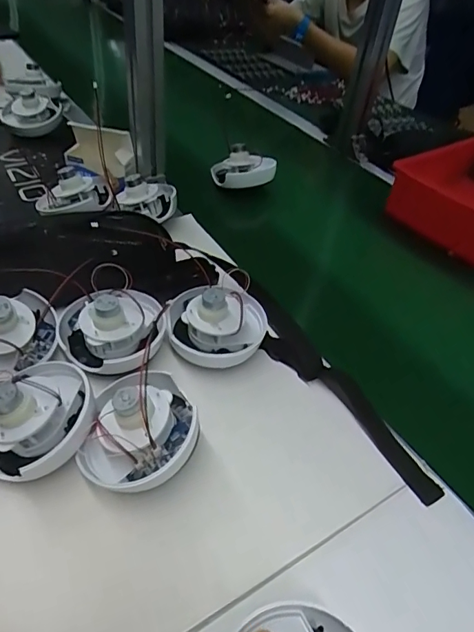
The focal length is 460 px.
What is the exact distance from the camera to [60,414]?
0.389 metres

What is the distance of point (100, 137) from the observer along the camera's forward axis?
589 millimetres

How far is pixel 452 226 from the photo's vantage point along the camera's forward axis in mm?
665

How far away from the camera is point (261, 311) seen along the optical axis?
0.498 m

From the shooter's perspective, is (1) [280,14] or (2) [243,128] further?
(2) [243,128]

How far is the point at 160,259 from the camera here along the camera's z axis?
559mm

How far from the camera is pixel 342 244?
0.912 m

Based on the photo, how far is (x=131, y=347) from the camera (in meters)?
0.470

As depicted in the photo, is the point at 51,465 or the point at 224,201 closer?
the point at 51,465

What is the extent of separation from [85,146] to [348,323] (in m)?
0.501

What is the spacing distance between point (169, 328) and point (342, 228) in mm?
547

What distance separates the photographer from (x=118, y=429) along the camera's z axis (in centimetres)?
37.4

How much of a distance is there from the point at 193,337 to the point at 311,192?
446 millimetres

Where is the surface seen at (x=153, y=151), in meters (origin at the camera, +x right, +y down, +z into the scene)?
(-0.118, -0.235, 0.651)

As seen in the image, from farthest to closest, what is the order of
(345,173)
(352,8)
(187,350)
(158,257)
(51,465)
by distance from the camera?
(352,8) → (345,173) → (158,257) → (187,350) → (51,465)

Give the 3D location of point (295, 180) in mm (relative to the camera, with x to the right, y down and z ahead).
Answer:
(98, -227, 766)

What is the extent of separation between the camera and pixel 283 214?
80.2 cm

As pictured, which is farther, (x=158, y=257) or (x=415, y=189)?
(x=415, y=189)

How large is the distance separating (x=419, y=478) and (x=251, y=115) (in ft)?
3.284

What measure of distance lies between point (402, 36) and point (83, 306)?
3.431ft

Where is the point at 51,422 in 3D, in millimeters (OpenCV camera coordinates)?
(-157, 90, 388)

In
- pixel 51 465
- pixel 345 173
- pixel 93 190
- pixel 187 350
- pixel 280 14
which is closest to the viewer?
pixel 51 465

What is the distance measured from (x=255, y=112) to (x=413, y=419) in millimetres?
826
